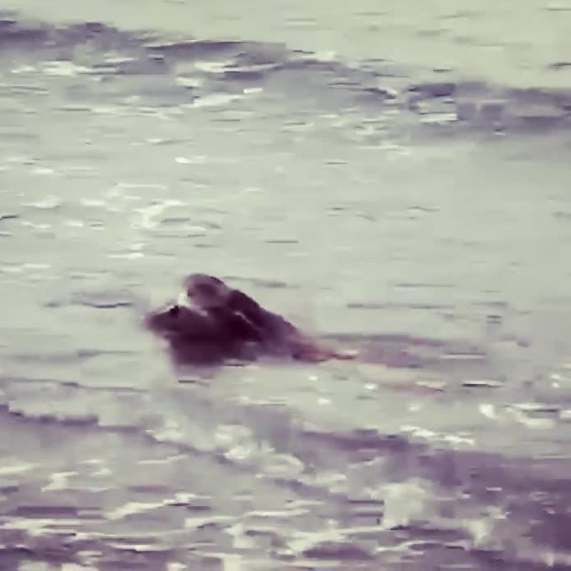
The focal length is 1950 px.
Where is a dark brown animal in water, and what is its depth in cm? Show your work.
Position in the image: (230, 328)
Endpoints: (150, 313), (351, 355)
Apparent span = √((351 - 150)² + (355 - 313)²) = 205 px
Physical span ≈ 50.0 cm
Depth = focal length · physical span / apparent span = 1950 · 50.0 / 205 = 475.6 cm
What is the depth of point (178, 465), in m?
4.422
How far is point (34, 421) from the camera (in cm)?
454.5
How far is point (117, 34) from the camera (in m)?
5.306
